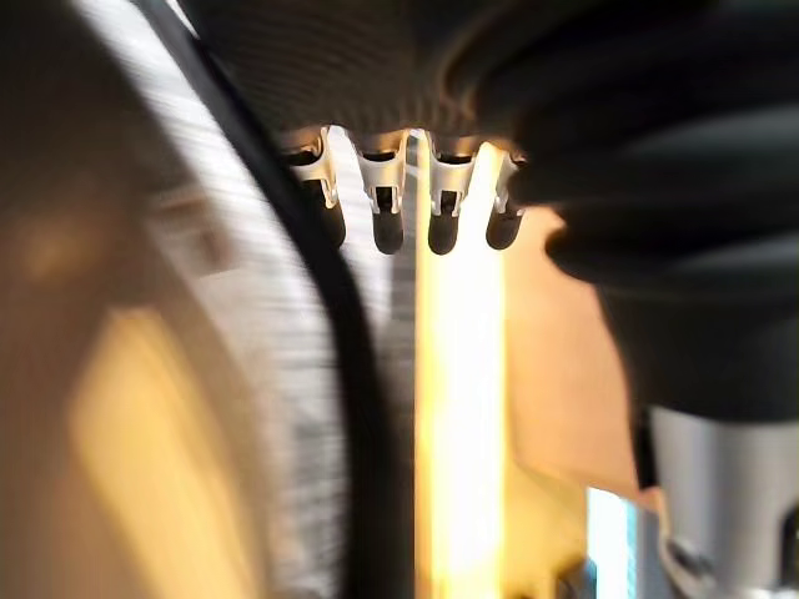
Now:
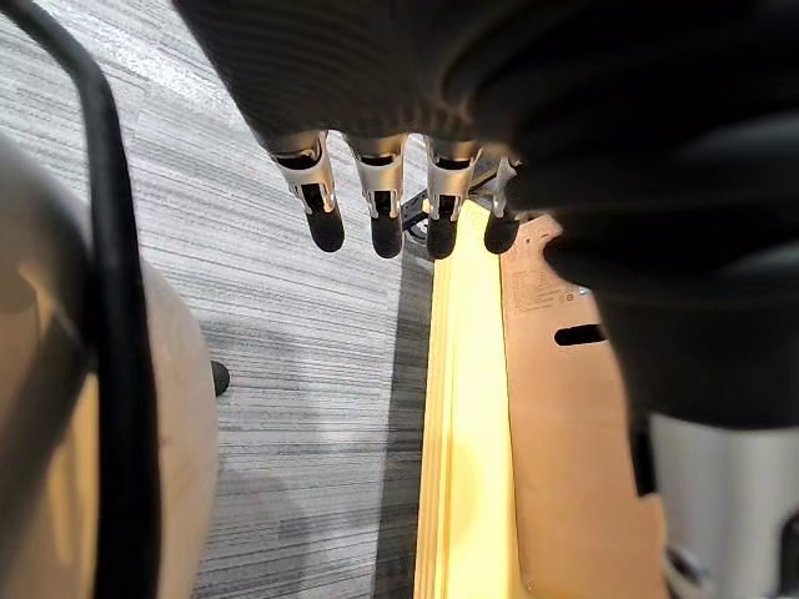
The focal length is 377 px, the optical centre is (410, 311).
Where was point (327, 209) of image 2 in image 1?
on the gripper
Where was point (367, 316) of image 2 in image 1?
hidden
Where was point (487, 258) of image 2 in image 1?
hidden
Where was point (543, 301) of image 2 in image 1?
hidden
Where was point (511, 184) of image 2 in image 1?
on the gripper
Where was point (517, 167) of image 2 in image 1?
on the gripper
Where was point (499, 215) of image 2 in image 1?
on the gripper
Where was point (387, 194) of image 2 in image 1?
on the gripper
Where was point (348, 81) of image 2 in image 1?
on the gripper
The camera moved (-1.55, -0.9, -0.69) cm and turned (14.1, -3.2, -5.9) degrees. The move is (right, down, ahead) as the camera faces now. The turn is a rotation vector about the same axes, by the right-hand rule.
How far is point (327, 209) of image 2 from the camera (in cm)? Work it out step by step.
Same point in image 1: it moves with the camera, so can't triangulate
Estimated depth ≈ 14.4 cm
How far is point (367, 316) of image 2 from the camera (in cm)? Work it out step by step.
Same point in image 1: hidden, so can't triangulate
Estimated depth ≈ 72.9 cm
